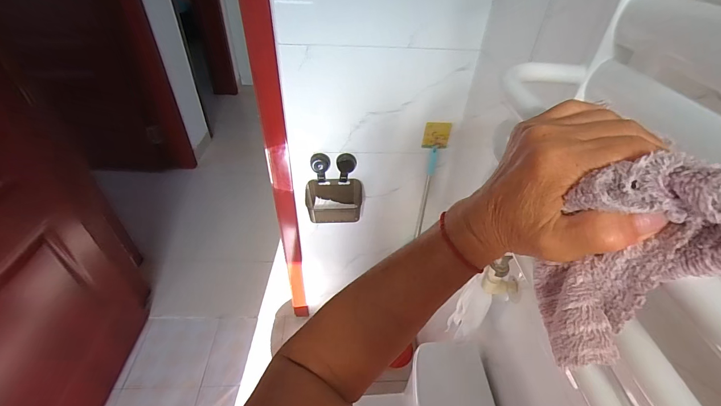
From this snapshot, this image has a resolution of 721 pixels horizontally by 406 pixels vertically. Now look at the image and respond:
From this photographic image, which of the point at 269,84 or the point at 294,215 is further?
the point at 294,215

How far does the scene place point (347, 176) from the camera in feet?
3.514

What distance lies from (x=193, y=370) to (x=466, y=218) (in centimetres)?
162.1

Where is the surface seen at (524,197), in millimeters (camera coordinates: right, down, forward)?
(96, -3, 194)

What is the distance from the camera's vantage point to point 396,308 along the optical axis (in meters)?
0.262

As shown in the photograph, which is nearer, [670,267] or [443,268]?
[670,267]

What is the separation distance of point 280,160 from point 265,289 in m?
0.924

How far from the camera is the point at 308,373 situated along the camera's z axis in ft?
0.909

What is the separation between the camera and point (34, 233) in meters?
1.027

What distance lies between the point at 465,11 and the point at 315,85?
405 mm

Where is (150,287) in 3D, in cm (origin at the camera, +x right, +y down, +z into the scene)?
(-107.1, 42.8, 170.0)

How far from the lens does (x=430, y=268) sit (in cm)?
24.1

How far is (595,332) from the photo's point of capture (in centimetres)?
17.7

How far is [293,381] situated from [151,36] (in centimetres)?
237.8

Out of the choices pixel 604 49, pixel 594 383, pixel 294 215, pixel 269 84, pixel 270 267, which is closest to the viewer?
pixel 594 383

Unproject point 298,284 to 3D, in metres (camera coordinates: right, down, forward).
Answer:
(-0.268, 0.351, 1.433)

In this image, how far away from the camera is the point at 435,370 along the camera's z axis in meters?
0.757

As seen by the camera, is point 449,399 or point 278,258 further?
point 278,258

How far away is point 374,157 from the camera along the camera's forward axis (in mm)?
1052

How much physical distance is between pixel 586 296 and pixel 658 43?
289 millimetres

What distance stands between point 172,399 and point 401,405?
1.043 meters

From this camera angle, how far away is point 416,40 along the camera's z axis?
0.832 m

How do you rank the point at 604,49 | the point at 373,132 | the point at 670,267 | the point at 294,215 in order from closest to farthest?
the point at 670,267 → the point at 604,49 → the point at 373,132 → the point at 294,215
